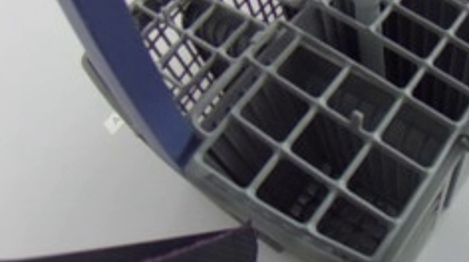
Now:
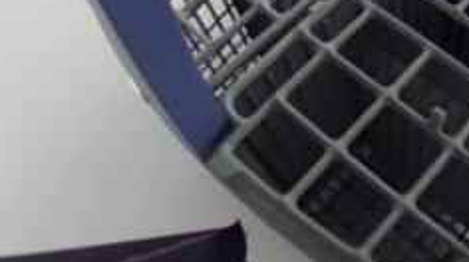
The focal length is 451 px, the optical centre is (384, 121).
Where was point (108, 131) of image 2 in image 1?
[100, 156]
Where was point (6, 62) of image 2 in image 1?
[7, 99]
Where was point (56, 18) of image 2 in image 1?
[50, 58]
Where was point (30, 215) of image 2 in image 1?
[34, 233]
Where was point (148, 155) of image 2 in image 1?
[135, 174]
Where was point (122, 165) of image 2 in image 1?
[113, 184]
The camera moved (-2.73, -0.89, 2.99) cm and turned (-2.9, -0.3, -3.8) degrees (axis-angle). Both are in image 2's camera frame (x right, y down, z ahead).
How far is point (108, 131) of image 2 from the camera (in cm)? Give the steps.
Match in image 1: (100, 156)
Lens distortion: too large to triangulate
Estimated depth ≈ 23.8 cm
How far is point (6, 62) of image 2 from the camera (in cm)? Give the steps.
Match in image 1: (7, 99)
Lens distortion: too large to triangulate
Estimated depth ≈ 26.7 cm
